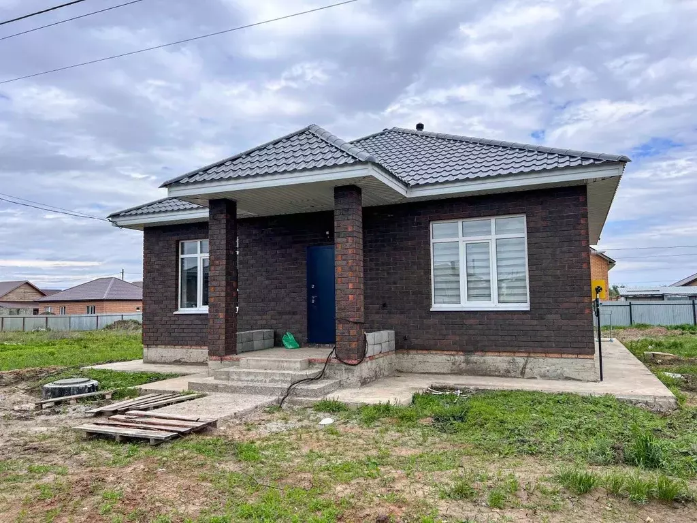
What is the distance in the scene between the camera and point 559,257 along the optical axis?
8.61 metres

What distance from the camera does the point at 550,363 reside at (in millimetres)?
8562

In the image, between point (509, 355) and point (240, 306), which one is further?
point (240, 306)

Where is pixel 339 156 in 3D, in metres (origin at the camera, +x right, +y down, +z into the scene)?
(-0.14, -1.59, 7.90)

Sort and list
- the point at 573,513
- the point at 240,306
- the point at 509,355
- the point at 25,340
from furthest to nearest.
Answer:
the point at 25,340 → the point at 240,306 → the point at 509,355 → the point at 573,513

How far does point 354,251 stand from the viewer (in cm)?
808

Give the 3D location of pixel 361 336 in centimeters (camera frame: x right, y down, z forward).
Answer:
(21, 118, 812)

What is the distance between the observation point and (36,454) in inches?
205

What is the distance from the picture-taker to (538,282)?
8.72 meters

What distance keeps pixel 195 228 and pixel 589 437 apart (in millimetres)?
9322

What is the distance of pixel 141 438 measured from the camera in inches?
217

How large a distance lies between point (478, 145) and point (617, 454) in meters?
6.85

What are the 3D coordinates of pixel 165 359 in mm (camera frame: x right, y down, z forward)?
(-4235, 2255, 11961)

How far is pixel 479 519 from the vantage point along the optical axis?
344 centimetres

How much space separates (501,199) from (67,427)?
7.39 metres

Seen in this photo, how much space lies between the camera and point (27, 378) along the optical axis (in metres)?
10.9

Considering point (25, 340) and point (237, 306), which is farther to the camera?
point (25, 340)

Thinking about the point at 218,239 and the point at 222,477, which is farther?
the point at 218,239

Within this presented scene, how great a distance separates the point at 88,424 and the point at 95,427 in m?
0.44

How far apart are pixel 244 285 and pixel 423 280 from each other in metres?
3.99

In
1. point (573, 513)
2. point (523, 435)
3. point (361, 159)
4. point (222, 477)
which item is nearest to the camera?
point (573, 513)

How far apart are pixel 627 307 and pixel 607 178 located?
22700mm

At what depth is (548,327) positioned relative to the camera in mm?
8602
